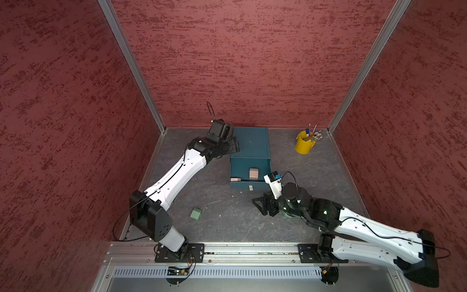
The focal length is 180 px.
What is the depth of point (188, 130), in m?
1.222
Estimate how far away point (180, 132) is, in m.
1.214
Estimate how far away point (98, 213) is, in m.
0.706
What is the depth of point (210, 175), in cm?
100.2
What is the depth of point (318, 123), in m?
1.241
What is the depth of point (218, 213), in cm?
87.0
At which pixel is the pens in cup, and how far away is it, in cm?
(314, 135), 96.8 cm
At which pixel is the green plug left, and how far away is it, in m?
(196, 214), 0.842 m
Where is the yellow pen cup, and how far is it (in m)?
(303, 146), 1.059 m
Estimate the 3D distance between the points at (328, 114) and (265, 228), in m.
0.847
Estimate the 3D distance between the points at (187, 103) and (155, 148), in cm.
37.8
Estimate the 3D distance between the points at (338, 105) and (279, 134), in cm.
41.3
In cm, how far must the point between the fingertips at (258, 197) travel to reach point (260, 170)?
15.3
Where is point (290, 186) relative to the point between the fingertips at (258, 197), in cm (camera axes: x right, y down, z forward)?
8.1, -8.3, -16.4
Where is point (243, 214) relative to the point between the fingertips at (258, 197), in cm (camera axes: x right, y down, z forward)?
-5.5, 12.9, 15.2
